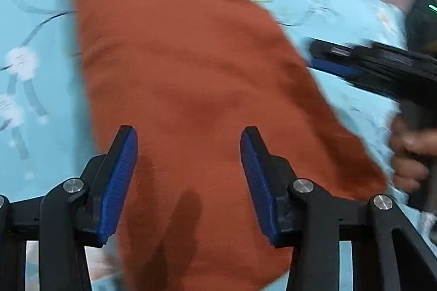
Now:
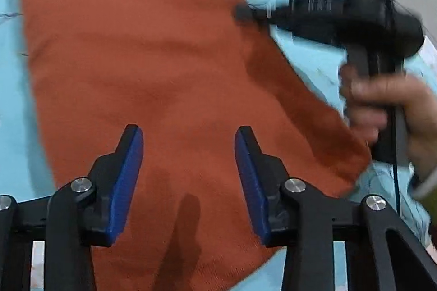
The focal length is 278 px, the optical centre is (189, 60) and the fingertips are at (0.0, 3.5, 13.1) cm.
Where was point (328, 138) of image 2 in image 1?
[353, 167]
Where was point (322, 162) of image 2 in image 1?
[345, 188]
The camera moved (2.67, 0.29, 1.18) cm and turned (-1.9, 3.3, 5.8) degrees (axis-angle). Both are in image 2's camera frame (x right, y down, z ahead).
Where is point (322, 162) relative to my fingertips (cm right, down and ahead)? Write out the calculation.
In image 1: (345, 188)
Lens distortion: too large to triangulate
Depth ≈ 21.6 cm
Right of the camera ≈ 11.9 cm
Down from the camera ≈ 9.2 cm
Offset = (right, down, depth) - fingertips = (11.9, 9.2, 21.6) - (0.0, 3.5, 13.1) = (11.9, 5.7, 8.5) cm
Between the fingers? no
